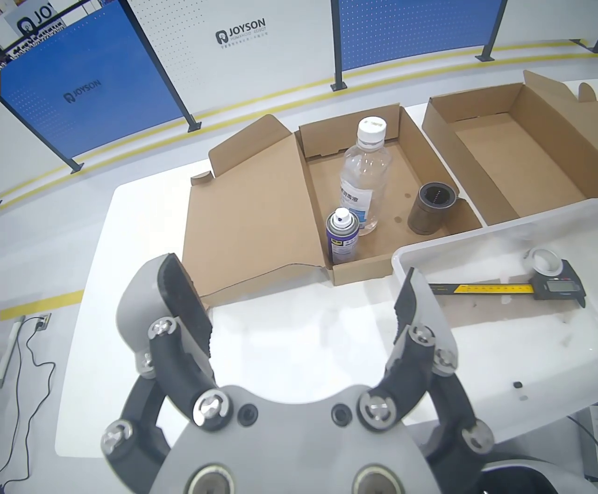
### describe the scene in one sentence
A two-fingered gripper is over a white table with two open cardboard boxes, one holding a bottle, a spray can and a dark cylinder, next to a white tray with a digital caliper in it.

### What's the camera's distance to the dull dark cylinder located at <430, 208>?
About 31.2 cm

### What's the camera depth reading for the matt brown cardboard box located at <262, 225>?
About 38.2 cm

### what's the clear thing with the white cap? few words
a plastic bottle

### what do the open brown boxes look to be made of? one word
cardboard

